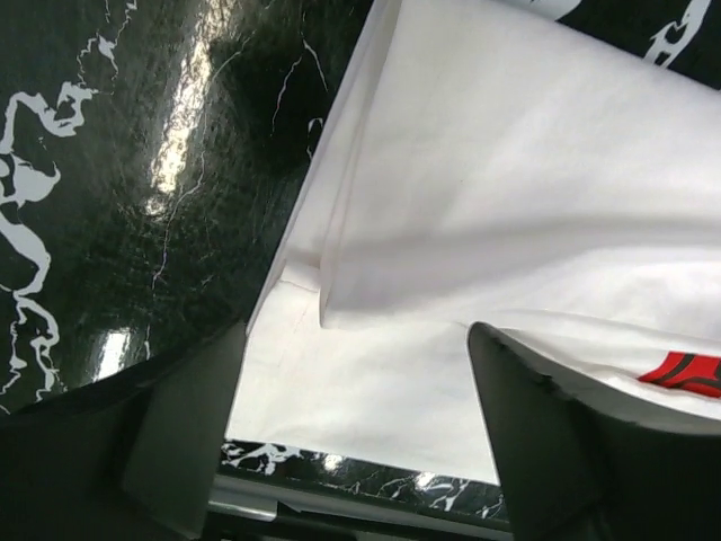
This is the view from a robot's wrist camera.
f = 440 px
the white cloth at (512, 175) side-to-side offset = right by 62 mm
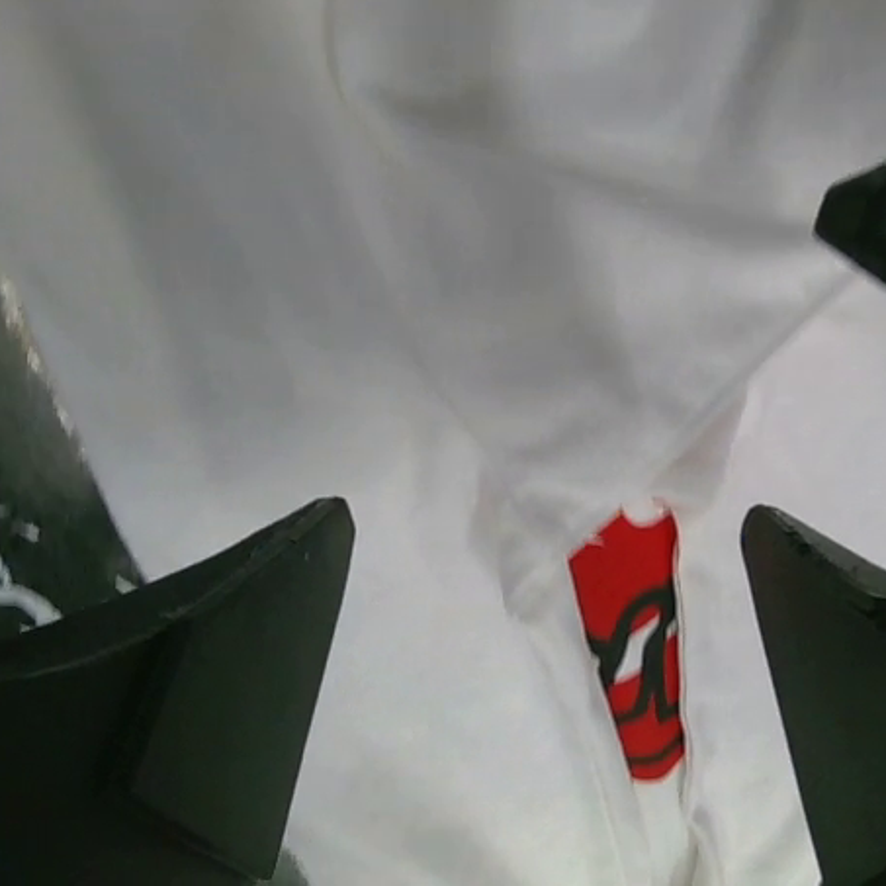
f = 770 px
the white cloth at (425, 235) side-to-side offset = left by 29 mm
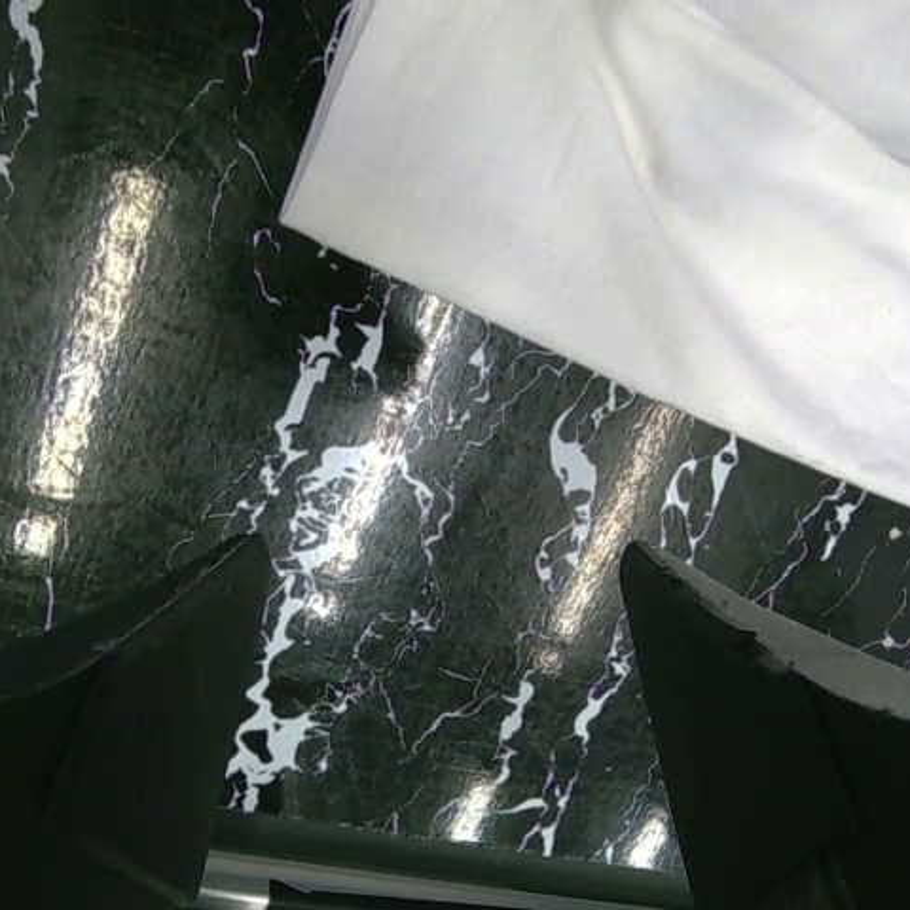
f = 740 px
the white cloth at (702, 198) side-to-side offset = right by 83 mm
